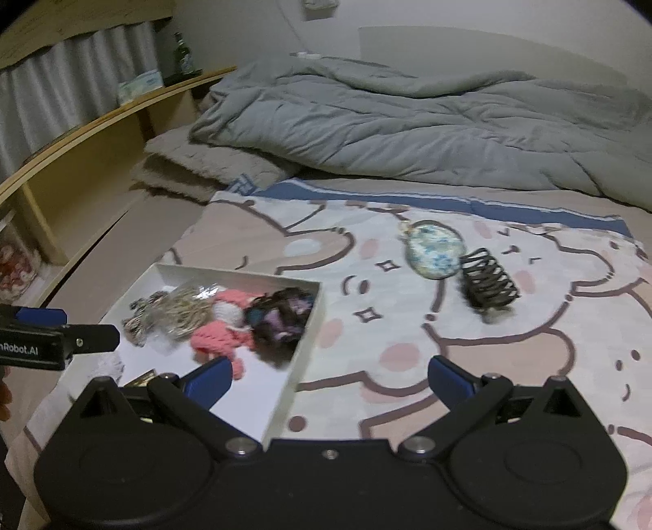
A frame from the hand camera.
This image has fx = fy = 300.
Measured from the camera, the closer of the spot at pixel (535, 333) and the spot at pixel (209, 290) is the spot at pixel (535, 333).
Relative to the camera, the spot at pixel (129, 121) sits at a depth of 85.3 centimetres.
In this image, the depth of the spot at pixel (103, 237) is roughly 64.8 centimetres.
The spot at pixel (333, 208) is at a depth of 56.6 centimetres.
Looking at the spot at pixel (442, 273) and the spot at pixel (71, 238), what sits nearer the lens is the spot at pixel (442, 273).
